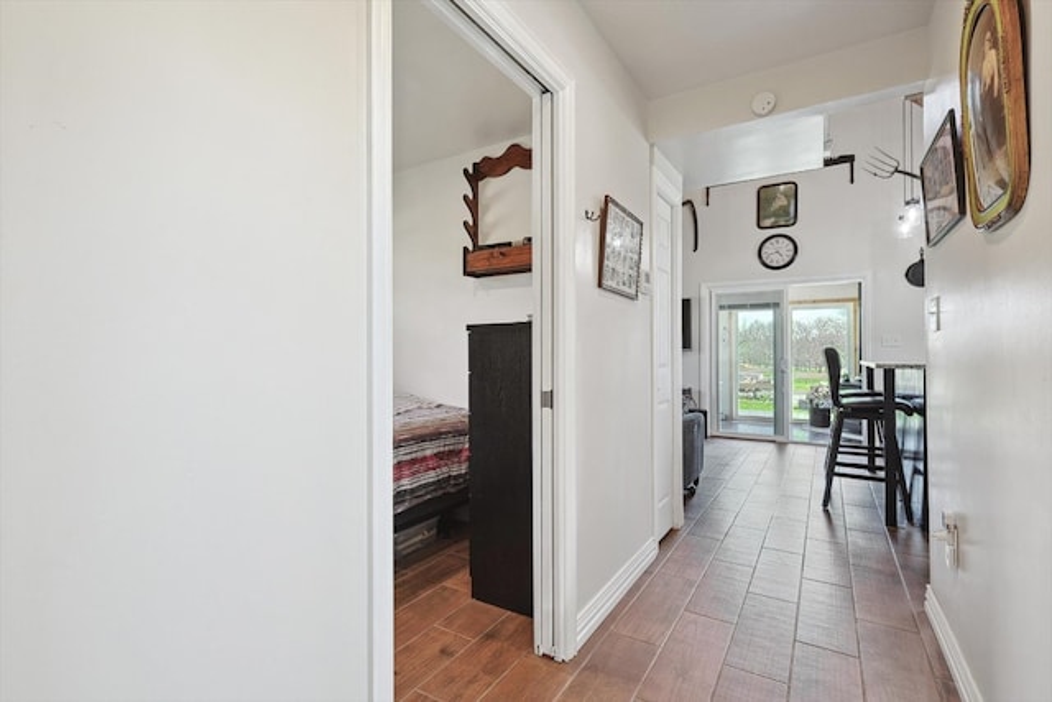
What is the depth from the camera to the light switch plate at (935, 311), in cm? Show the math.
Edges: (934, 295), (934, 332)
Physical size parallel to the image plane ≈ 15.3 cm
Size in pixels = 332 − 295 = 37 px
Focal length ≈ 490 px
Distance from the camera = focal length × physical size / size in pixels = 490 × 15.3 / 37 = 202.6 cm
